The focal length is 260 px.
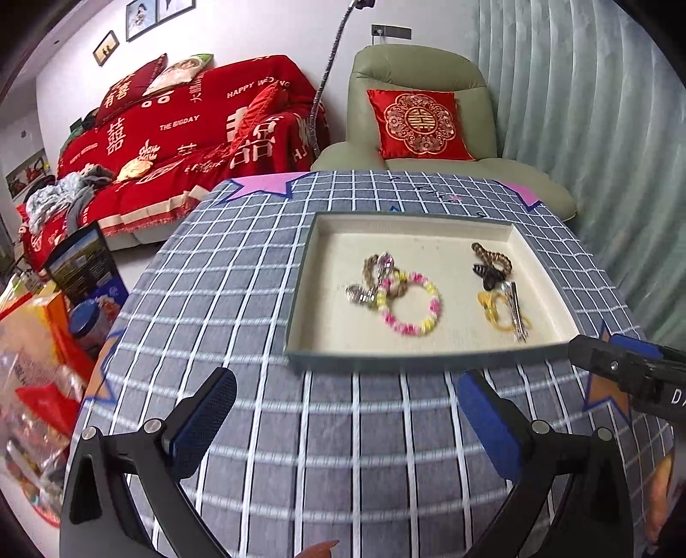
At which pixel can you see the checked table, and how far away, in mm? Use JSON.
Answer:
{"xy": [343, 450], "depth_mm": 170}

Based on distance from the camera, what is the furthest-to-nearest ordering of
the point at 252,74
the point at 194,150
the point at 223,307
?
the point at 194,150 → the point at 252,74 → the point at 223,307

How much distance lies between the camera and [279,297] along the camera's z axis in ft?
0.909

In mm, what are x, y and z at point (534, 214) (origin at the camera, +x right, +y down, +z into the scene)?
(393, -165, 433)

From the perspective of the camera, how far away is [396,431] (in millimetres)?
179

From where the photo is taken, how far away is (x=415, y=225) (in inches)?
13.56

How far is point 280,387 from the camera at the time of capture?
0.676 feet

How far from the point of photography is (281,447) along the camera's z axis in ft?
0.561

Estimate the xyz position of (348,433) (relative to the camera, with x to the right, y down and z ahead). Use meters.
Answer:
(0.002, 0.105, 0.179)

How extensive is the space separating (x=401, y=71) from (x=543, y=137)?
2.463 feet

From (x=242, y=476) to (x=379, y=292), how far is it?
0.204 meters

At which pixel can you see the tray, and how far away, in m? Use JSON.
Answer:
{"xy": [428, 360], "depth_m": 0.192}

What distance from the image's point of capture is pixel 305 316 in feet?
0.815

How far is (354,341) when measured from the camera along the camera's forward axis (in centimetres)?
23.6

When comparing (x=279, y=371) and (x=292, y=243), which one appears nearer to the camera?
(x=279, y=371)

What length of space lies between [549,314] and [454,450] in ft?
0.669

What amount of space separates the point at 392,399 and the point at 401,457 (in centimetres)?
4.8

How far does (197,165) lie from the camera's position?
918 mm

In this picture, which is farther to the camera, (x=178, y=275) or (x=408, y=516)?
(x=178, y=275)

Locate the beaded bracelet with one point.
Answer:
(411, 307)
